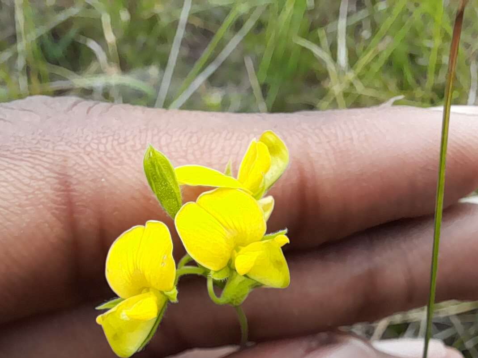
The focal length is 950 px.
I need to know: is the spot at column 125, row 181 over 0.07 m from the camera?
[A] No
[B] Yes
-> [B]
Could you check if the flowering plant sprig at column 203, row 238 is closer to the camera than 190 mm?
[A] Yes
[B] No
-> [A]
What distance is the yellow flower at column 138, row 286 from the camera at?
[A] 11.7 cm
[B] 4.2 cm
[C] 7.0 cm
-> [A]
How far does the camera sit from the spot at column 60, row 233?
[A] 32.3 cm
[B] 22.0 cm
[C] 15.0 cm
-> [C]
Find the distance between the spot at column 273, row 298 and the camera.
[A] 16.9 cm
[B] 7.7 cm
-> [A]
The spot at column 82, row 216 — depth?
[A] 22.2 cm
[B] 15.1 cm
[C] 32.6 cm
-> [B]
